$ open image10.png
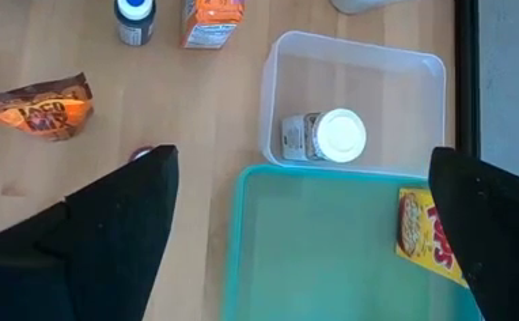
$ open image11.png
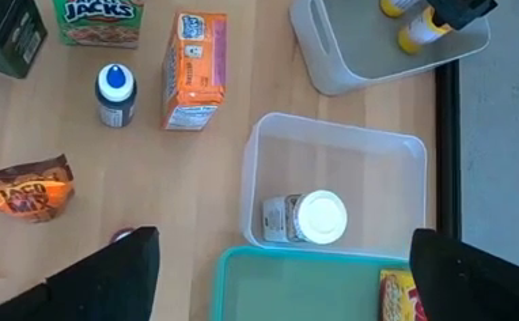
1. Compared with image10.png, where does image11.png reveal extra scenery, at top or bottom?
top
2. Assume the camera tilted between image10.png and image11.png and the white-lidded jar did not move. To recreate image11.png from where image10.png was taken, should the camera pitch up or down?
up
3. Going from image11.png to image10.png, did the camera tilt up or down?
down
